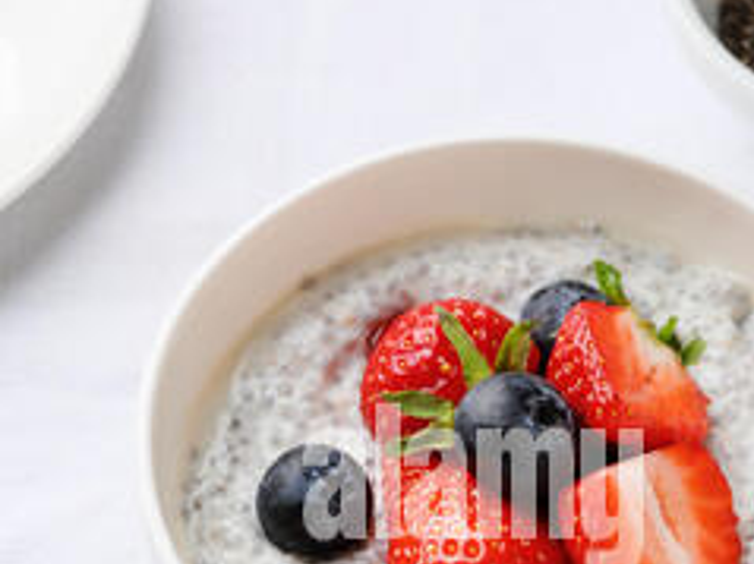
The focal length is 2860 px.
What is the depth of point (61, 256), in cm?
51.5
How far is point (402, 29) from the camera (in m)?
0.546
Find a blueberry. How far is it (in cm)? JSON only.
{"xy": [518, 439], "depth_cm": 41.7}
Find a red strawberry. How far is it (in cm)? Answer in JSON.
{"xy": [660, 556], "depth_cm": 41.6}
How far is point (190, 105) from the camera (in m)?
0.535
